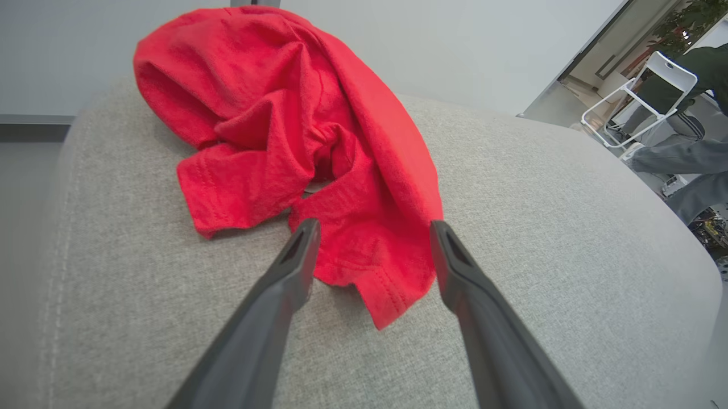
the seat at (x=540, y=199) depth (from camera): 0.356 m
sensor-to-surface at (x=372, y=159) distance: 0.170 m
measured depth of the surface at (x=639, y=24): 3.017 m
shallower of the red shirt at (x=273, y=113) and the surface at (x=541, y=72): the red shirt at (x=273, y=113)
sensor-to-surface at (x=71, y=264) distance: 0.151 m
